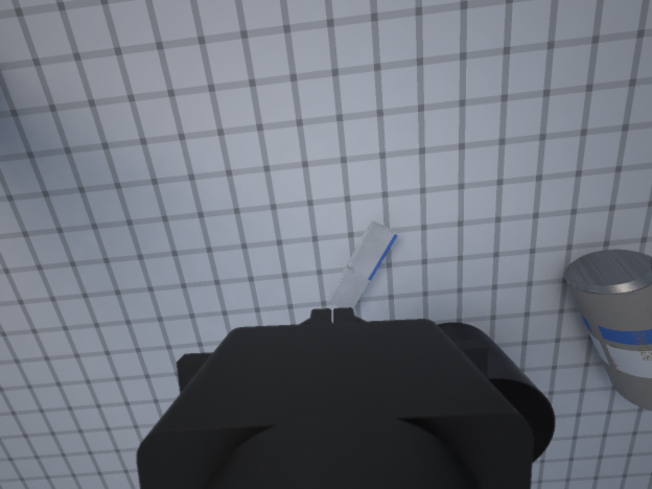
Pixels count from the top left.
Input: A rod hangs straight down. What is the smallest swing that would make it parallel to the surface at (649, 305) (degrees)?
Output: 83
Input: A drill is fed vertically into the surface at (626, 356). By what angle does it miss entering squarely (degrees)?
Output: 55
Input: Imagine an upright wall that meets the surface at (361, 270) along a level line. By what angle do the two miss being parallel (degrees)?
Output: 90
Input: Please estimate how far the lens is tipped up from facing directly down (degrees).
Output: 16
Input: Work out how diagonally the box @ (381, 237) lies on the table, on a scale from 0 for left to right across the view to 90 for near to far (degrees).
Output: 63
